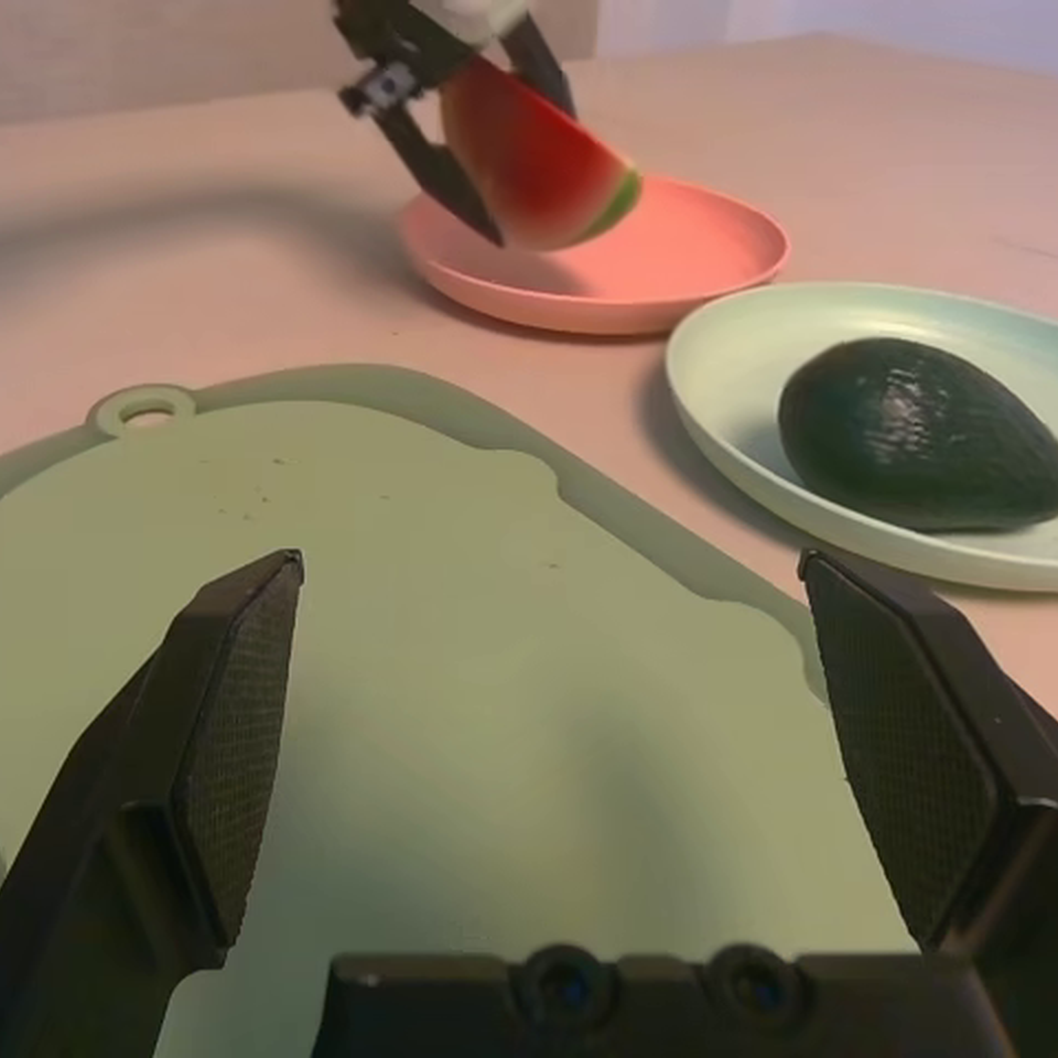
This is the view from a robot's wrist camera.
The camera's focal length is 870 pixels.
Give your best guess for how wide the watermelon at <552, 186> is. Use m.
0.051 metres

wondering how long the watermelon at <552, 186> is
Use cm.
9.0 centimetres

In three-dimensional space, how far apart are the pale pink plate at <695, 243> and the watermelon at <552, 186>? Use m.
0.122 metres

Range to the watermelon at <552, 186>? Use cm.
35.8 centimetres

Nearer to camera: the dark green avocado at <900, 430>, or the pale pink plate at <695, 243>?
the dark green avocado

